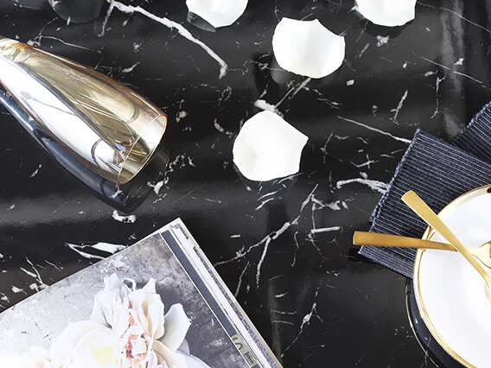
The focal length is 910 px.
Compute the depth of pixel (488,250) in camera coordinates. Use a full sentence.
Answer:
The camera sees pixel (488,250) at a depth of 63.5 cm.
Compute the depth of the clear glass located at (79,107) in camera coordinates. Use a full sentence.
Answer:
The camera sees the clear glass located at (79,107) at a depth of 65.2 cm.
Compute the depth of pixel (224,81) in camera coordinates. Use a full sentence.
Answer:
The camera sees pixel (224,81) at a depth of 69.9 cm.
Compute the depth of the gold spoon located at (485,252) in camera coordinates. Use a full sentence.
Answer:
The camera sees the gold spoon located at (485,252) at a depth of 63.5 cm.
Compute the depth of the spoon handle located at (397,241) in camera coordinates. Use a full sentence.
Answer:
The camera sees the spoon handle located at (397,241) at a depth of 63.5 cm.
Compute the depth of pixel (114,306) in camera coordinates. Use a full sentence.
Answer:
The camera sees pixel (114,306) at a depth of 66.0 cm.
